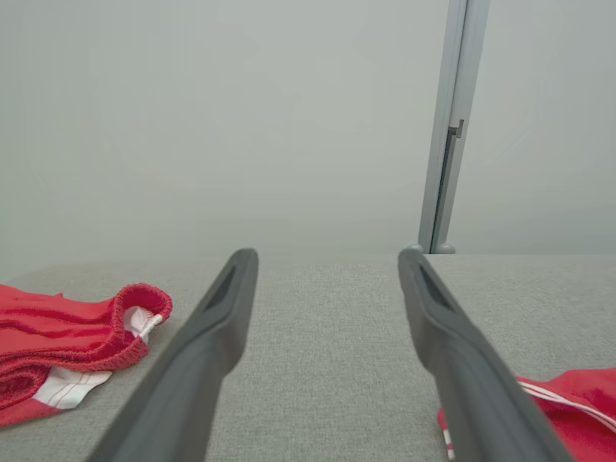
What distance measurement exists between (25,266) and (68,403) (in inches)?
28.19

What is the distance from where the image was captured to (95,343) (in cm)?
28.8

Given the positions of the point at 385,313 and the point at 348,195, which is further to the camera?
the point at 348,195

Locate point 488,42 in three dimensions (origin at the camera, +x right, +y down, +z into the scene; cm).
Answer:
(31.5, -33.0, 61.2)

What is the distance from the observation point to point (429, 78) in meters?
0.638

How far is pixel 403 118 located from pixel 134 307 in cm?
54.8

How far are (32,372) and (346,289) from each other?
268 mm

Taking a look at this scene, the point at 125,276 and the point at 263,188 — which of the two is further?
the point at 263,188

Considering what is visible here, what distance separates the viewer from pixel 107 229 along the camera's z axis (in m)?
0.778

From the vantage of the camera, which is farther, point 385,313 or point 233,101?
point 233,101

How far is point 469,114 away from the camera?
66.4 centimetres

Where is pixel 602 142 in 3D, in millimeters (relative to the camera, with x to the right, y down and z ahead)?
(581, -176, 666)

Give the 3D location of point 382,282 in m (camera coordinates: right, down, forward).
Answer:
(0.083, 0.058, 0.400)

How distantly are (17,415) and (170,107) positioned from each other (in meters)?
0.549

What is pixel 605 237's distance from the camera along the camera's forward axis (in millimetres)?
747

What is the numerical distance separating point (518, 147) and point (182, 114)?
637mm

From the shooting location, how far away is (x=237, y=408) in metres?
0.257

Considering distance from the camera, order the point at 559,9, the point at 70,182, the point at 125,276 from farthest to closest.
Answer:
1. the point at 70,182
2. the point at 559,9
3. the point at 125,276

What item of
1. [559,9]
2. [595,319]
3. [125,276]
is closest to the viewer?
[595,319]

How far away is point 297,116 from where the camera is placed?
67.3 cm

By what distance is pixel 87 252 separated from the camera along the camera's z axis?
80.2 centimetres

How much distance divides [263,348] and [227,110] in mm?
493

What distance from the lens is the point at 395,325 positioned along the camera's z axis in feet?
1.080
